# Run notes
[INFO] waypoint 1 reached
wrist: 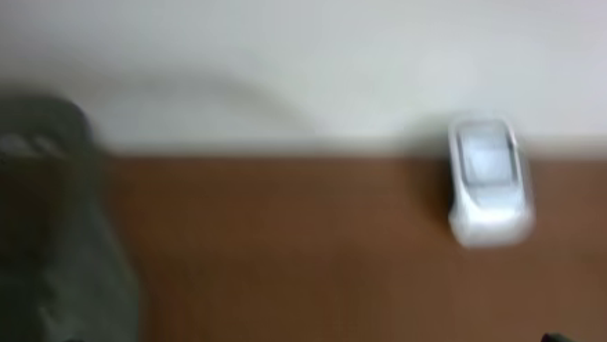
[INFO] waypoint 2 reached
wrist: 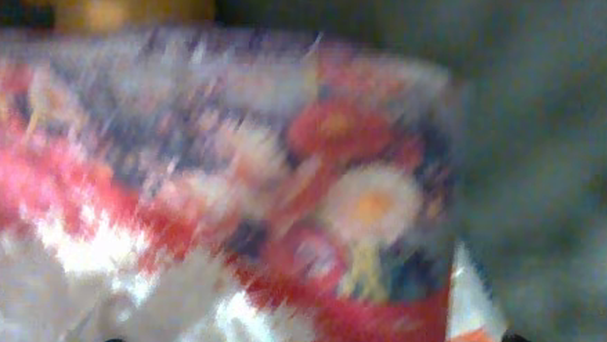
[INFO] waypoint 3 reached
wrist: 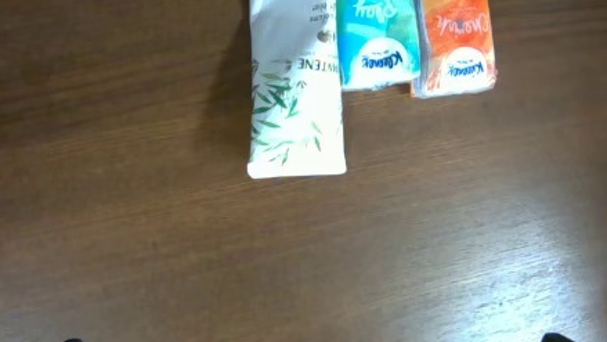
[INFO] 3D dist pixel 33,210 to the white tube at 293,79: 17.9 cm
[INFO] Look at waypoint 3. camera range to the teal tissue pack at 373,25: 28.5 cm
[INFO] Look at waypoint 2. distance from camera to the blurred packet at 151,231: 9.1 cm
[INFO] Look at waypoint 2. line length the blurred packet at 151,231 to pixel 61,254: 2.1 cm
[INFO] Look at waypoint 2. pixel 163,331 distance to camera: 8.8 cm
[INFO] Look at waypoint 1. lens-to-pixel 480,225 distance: 57.3 cm
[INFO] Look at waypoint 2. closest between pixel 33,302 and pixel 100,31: Pixel 33,302
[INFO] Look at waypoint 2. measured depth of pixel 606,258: 11.2 cm
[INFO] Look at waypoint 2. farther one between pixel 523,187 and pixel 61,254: Pixel 523,187
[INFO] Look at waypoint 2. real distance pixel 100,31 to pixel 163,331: 9.0 cm
